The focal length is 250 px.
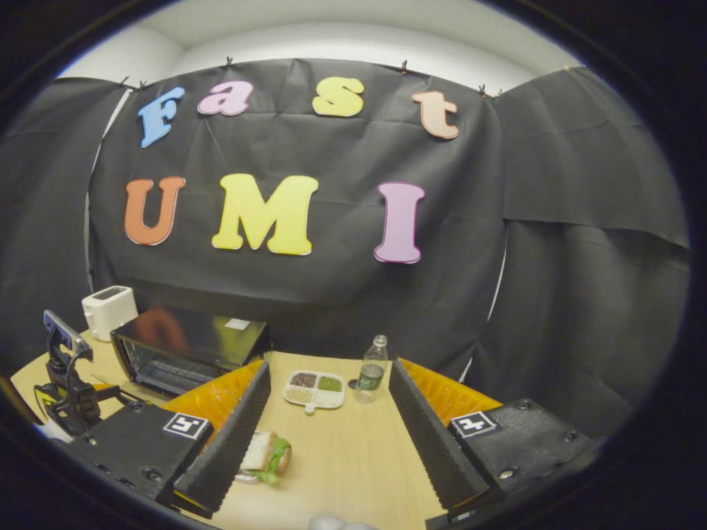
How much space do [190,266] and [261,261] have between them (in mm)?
267

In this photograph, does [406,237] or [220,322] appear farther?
[406,237]

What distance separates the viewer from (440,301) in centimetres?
82.2

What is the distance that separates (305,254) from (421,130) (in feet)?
2.202

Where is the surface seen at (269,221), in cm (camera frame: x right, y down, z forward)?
(-26.3, -15.8, 72.2)

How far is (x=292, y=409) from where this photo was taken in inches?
17.81

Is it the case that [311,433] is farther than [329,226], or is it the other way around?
[329,226]

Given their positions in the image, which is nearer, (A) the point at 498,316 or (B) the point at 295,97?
(B) the point at 295,97

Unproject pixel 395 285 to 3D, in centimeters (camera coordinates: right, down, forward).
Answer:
(13.9, 7.5, 79.2)

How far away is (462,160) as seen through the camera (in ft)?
2.495

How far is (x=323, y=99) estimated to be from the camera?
68.7cm

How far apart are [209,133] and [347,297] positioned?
845 millimetres

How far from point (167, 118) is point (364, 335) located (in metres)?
1.262

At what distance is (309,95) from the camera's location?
0.677m

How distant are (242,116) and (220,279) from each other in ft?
2.230

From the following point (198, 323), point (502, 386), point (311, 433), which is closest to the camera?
point (311, 433)

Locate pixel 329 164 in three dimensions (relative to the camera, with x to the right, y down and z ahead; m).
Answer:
(-0.072, -0.374, 0.729)

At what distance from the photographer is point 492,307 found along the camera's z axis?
33.72 inches

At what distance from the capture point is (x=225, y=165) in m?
0.672

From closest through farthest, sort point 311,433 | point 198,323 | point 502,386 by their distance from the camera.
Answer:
point 311,433, point 198,323, point 502,386

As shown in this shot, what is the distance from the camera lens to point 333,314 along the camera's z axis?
0.775 m

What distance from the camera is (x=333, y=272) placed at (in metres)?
0.760

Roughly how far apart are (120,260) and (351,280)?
929 millimetres
